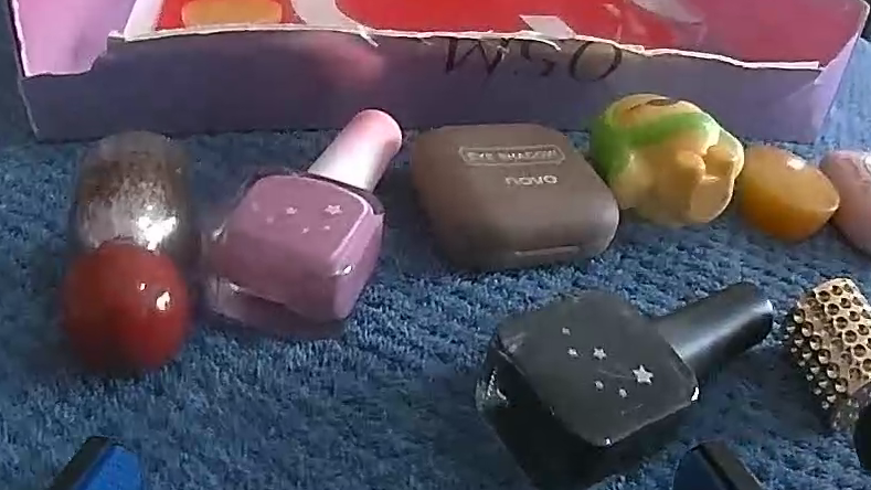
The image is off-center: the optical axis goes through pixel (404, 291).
> where is the black nail polish bottle relative to the camera? answer as x, y, z in millimeters, using x right, y forward, z up.
[33, 118, -24]
> Assuming the axes x right, y forward, z up, what is the location of the brown compact in millimeters relative to the camera?
[27, 168, 15]
